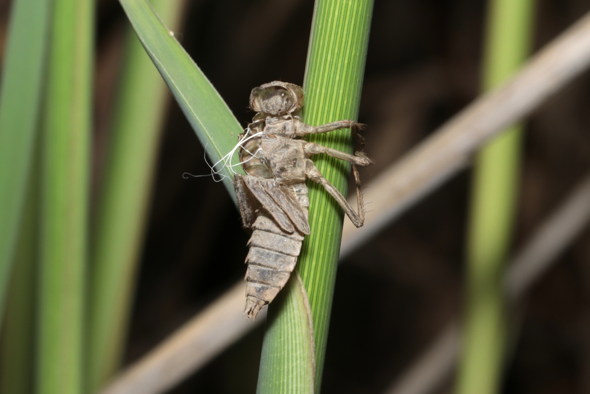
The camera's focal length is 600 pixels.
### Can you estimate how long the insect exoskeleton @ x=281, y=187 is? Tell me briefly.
About 0.032 m.

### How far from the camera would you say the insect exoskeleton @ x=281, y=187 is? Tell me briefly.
0.082 m from the camera.

